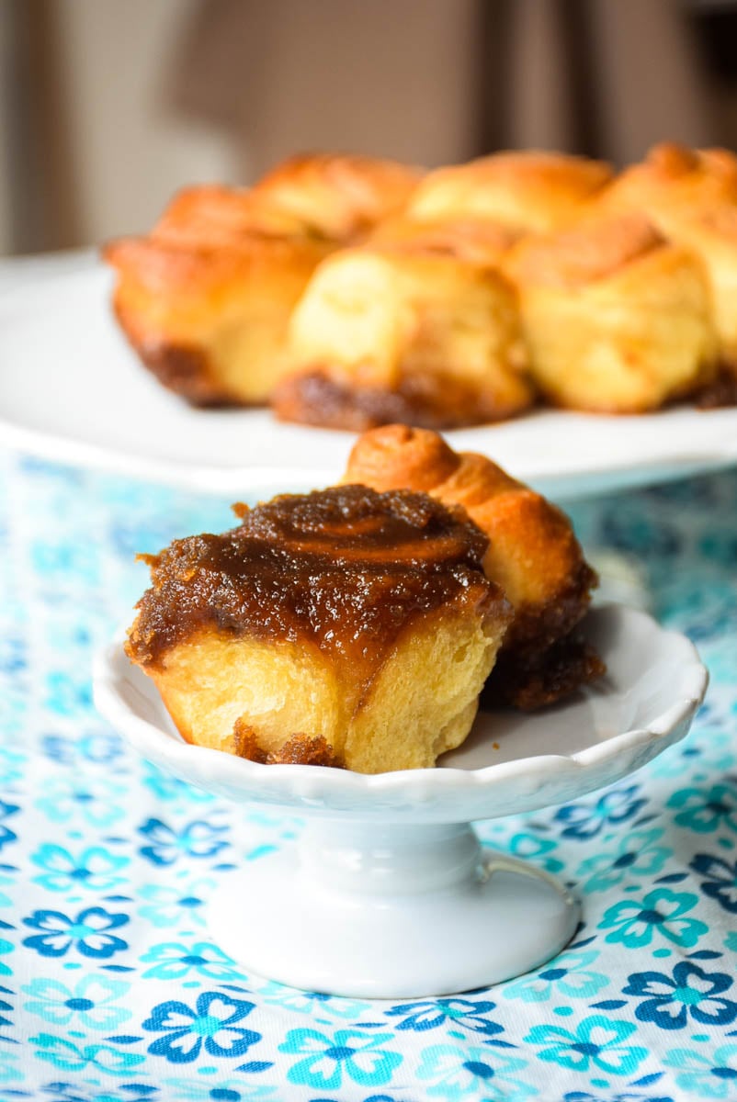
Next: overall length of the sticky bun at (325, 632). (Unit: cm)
About 8 centimeters
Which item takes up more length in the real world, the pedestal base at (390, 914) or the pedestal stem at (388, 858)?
The pedestal base
